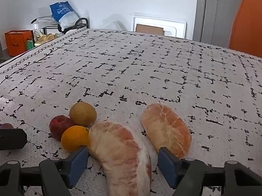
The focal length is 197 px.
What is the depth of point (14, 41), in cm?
210.6
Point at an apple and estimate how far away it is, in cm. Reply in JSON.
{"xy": [59, 126], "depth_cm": 17.7}
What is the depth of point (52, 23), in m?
1.803
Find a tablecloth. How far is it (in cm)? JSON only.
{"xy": [169, 67], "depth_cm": 30.4}
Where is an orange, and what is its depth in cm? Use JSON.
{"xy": [74, 137], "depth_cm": 16.0}
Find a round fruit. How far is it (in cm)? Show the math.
Location: (82, 112)
Edge pixels: (69, 111), (96, 116)
Size in pixels = sqrt((96 - 69)**2 + (116 - 111)**2) = 27 px
Real size ~ 2.8 cm
Distance from the camera = focal length * real size / size in pixels = 197 * 2.8 / 27 = 20.4 cm
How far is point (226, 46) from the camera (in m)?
1.431
